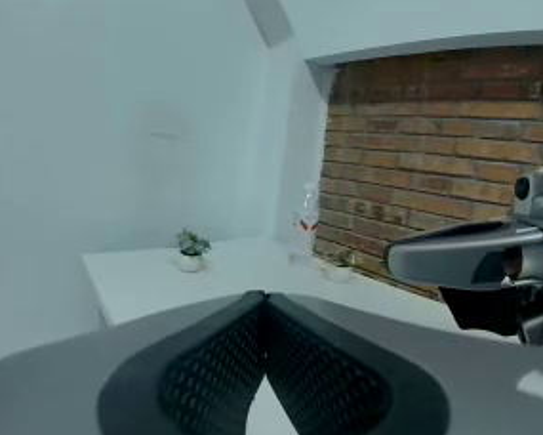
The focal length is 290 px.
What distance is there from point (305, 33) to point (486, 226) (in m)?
0.90

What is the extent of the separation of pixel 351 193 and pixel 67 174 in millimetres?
854

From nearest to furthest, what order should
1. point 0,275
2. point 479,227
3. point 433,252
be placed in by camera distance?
point 433,252
point 479,227
point 0,275

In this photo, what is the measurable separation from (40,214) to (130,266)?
0.26m

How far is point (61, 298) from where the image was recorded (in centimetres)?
66.6

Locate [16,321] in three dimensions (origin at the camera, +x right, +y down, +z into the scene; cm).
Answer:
(-63.9, 29.8, 58.8)

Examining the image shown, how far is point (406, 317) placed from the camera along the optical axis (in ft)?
1.83

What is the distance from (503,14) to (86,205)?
1145 mm

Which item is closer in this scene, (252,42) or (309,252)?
(309,252)

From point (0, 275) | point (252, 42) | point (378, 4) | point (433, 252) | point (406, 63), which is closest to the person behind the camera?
point (433, 252)

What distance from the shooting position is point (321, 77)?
955 mm

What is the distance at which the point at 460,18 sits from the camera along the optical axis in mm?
545

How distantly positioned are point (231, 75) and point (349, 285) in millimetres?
724

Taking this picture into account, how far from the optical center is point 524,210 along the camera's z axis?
0.18 meters

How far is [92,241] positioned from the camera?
0.69 m

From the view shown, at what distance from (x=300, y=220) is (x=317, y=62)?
57.8cm

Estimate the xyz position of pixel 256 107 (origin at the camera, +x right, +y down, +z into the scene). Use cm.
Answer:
(-5.2, -38.3, 95.5)

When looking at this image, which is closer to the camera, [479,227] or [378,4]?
[479,227]

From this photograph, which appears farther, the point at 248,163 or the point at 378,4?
the point at 248,163

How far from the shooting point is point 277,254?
83.7 centimetres

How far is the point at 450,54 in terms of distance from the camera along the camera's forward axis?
687 millimetres

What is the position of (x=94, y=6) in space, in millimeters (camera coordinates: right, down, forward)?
(-445, -505, 517)

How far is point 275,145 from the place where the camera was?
93.5cm
